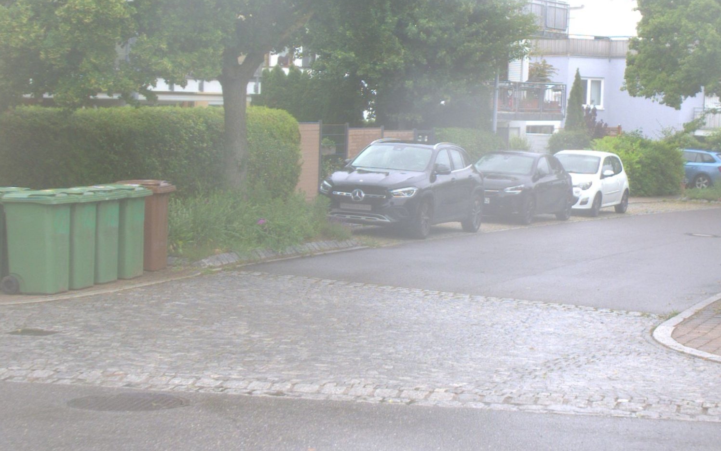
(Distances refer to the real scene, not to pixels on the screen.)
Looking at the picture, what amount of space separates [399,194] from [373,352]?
1358cm

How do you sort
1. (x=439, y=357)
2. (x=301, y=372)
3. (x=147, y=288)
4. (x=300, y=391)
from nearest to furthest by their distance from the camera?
1. (x=300, y=391)
2. (x=301, y=372)
3. (x=439, y=357)
4. (x=147, y=288)

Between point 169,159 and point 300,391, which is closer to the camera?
point 300,391

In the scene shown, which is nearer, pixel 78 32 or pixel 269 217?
pixel 78 32

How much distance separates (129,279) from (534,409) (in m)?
8.71

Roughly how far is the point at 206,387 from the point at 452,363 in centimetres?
234

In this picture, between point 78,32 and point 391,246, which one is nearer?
point 78,32

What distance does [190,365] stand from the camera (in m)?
12.5

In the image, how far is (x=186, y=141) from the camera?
26.6 metres

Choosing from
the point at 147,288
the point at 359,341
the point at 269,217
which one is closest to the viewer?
the point at 359,341

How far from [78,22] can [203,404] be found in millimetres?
9778

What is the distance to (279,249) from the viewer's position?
21.8 meters

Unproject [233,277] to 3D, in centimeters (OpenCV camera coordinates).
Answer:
(-149, 61, 1939)

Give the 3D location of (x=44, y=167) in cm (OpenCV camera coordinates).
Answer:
(-448, -82, 2337)

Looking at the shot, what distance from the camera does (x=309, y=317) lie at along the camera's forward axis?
16224 mm

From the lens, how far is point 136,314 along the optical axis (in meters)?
15.8

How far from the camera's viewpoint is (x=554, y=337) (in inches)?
621

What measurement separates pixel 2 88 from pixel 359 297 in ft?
16.2

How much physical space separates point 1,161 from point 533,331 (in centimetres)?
955

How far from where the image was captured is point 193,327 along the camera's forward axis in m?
15.1

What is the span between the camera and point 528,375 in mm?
12617

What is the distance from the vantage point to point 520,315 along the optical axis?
17232 millimetres

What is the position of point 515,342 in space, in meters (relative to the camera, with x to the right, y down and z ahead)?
(1.42, 1.05, 15.13)
